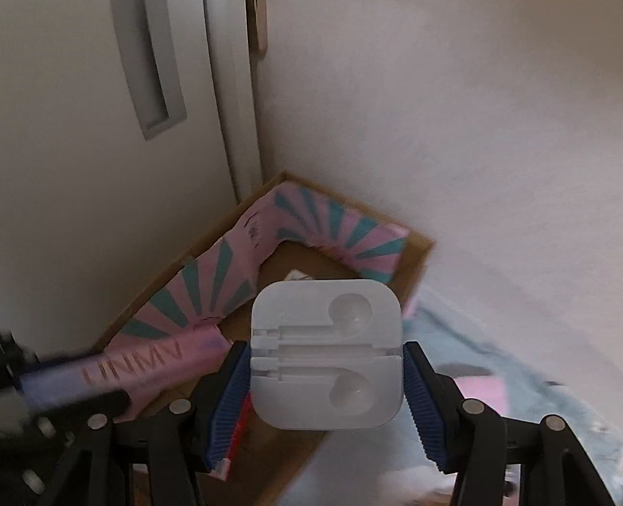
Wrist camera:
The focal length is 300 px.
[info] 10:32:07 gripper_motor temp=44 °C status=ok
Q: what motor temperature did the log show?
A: the log shows the gripper motor at 44 °c.
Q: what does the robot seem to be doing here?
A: it seems to be holding a small white plastic case above an open box, maybe to put it in or take it out.
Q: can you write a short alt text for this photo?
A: a black gripper holds a white plastic case near a cardboard box with pink and teal striped lining.
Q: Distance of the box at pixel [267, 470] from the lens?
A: roughly 22.4 cm
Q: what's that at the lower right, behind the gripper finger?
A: a light blue patterned cloth
